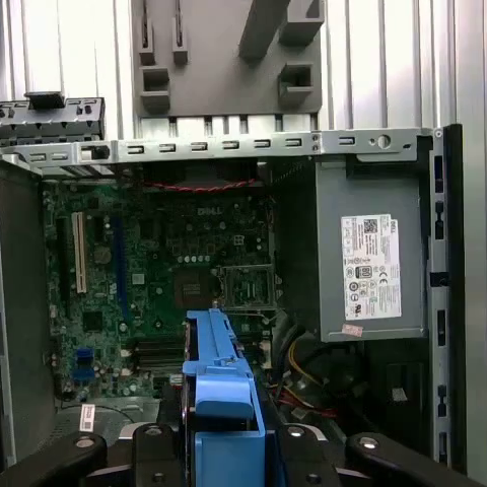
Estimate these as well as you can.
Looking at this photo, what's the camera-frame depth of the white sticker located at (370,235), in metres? 0.297 metres.
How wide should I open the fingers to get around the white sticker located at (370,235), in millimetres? 43 millimetres.
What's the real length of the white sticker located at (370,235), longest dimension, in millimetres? 77 millimetres.
